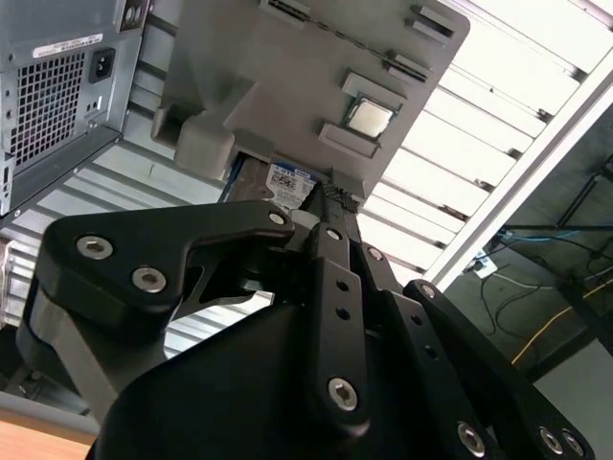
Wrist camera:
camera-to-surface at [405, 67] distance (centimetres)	30.1
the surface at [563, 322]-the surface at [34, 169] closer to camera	surface at [34, 169]
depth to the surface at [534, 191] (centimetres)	128.4
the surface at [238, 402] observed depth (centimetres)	6.1
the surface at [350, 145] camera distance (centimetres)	35.2
